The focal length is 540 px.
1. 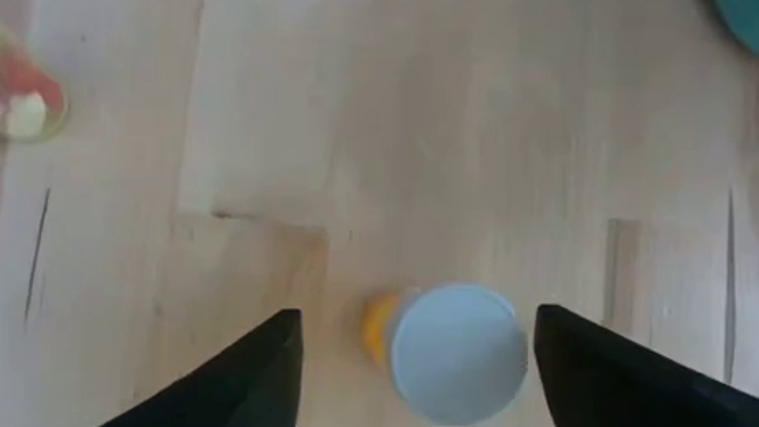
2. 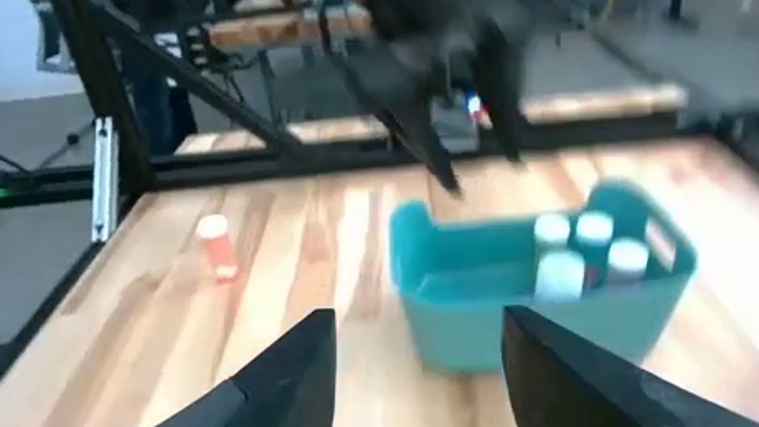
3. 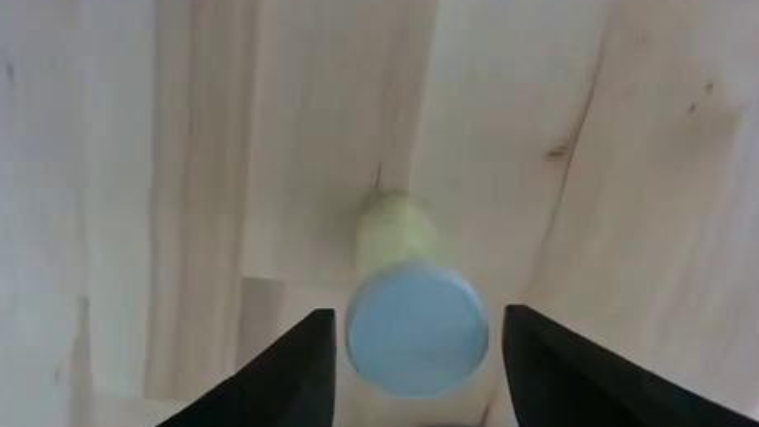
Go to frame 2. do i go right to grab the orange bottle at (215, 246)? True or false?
False.
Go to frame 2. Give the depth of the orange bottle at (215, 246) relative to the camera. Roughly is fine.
20in.
